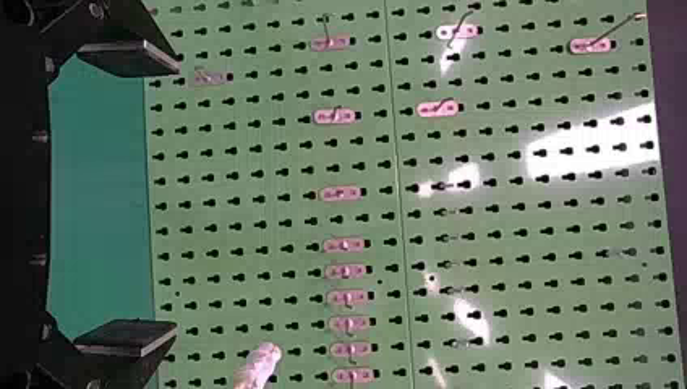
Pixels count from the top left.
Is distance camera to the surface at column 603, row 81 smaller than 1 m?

yes

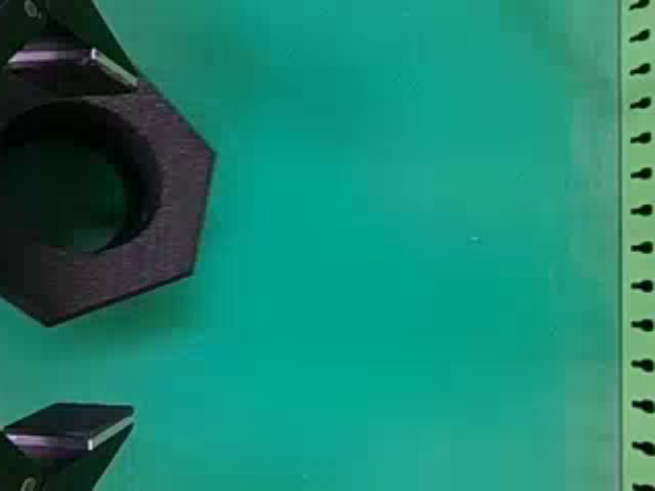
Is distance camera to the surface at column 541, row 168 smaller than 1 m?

yes

